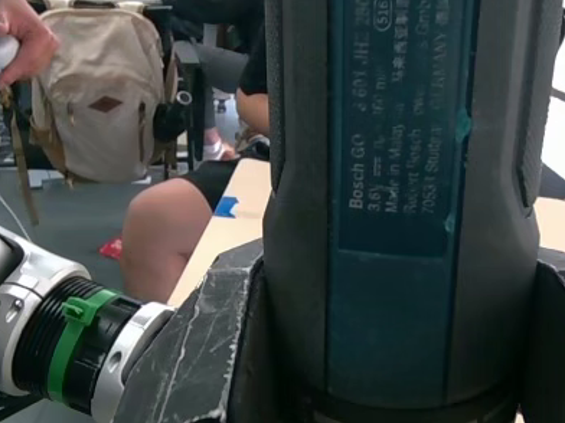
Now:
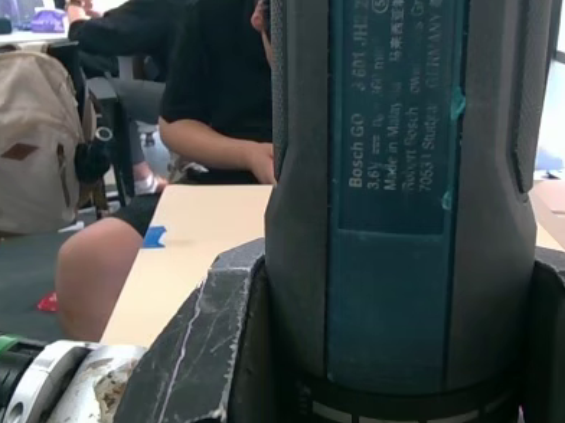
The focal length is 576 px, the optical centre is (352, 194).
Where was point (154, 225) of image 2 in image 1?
[228, 195]
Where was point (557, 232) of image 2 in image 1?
out of view
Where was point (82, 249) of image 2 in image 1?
[151, 205]
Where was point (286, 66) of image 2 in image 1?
on the gripper
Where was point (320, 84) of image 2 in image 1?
moved
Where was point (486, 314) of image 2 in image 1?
on the gripper
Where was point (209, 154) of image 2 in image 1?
hidden
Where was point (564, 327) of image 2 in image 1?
on the gripper
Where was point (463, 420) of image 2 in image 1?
on the gripper
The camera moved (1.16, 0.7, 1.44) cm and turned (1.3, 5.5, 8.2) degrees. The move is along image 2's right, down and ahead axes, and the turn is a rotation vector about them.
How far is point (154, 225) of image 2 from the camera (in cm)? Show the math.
Same point in image 1: (228, 195)
Lens distortion: small
Corrected for the turn = (228, 195) rotated by (-1.3, -5.5, -8.2) degrees = (171, 230)
Parallax in x = 171 − 154 = 17 px
Pixels from centre = 171 − 352 = -181 px
Depth = (focal length × move right − pixels from centre × move ahead) ÷ parallax = (576 × 1.16 − (-181) × 1.44) ÷ 17 = (668.16 − (-260.64)) ÷ 17 = 928.8 ÷ 17 = 54.6 cm
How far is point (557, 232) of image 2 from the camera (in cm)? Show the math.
Same point in image 1: out of view, so can't triangulate
Estimated depth ≈ 56.8 cm
